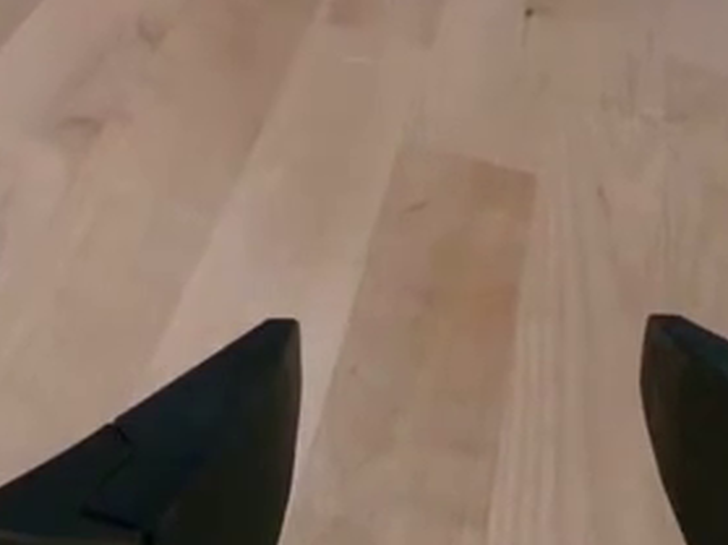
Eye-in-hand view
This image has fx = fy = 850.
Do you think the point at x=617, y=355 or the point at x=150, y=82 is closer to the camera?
point at x=617, y=355

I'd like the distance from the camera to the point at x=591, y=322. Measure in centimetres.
25.3

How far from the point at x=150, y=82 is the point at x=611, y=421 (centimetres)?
18.5

